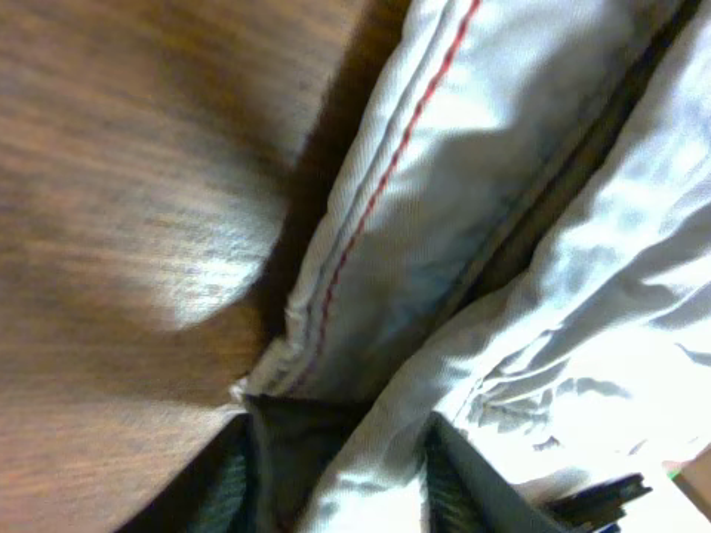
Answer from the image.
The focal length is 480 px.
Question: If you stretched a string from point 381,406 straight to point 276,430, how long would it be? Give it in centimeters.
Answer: 2.0 cm

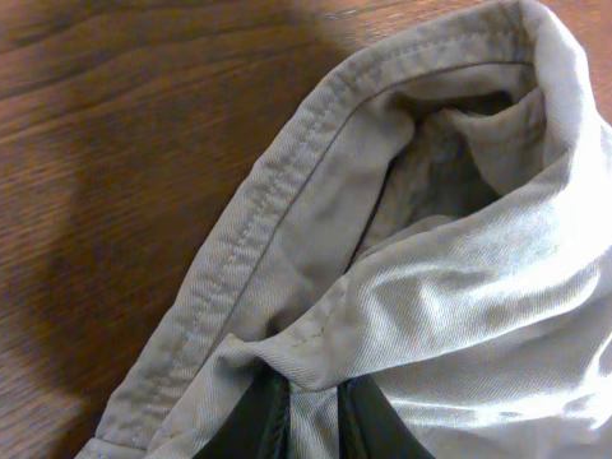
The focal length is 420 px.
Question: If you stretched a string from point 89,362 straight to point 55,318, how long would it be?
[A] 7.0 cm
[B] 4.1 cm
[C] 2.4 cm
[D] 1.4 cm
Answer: D

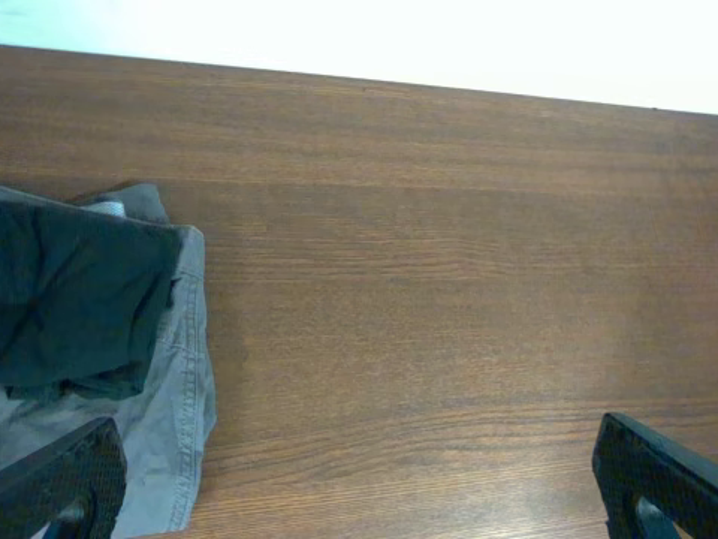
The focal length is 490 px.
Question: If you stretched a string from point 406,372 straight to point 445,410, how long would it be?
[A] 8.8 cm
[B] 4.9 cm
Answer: B

